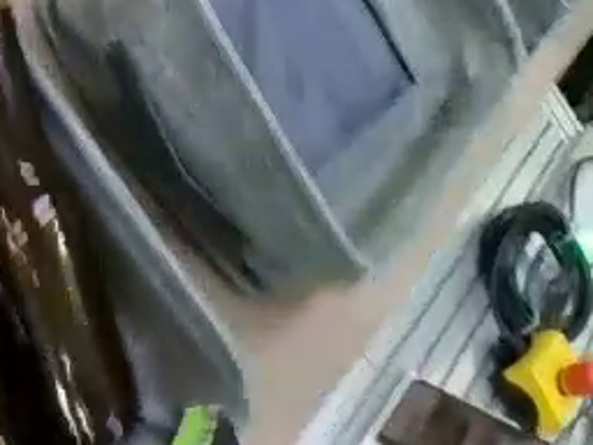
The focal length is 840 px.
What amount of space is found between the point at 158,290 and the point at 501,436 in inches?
16.23

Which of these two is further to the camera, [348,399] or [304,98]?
[348,399]

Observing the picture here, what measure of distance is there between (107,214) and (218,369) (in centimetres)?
8.8

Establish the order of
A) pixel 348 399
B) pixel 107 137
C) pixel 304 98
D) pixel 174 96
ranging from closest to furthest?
pixel 174 96 → pixel 107 137 → pixel 304 98 → pixel 348 399

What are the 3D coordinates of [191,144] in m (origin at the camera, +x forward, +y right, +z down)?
(0.422, -0.054, -0.039)

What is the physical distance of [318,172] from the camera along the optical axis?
539mm

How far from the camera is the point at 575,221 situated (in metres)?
0.940

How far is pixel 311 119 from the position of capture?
0.551 m

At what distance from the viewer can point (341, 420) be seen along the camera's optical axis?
2.247ft

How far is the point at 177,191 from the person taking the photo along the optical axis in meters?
0.455

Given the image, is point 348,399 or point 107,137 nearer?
point 107,137

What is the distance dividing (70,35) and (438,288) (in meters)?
0.472

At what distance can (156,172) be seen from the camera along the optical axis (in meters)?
0.454

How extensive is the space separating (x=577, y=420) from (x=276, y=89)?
56.1 centimetres

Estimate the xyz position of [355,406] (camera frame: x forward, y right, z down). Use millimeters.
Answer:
(698, 47, 156)

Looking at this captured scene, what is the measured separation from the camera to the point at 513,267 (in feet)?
2.774

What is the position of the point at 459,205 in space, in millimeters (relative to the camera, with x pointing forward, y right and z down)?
(643, 126, -13)

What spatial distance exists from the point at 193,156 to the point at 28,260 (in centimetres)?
11.2

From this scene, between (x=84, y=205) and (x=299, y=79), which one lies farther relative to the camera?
(x=299, y=79)

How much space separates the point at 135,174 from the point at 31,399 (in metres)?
0.151

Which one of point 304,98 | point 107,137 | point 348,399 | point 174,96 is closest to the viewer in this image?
point 174,96

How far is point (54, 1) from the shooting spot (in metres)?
0.449

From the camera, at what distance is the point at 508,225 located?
0.863 meters
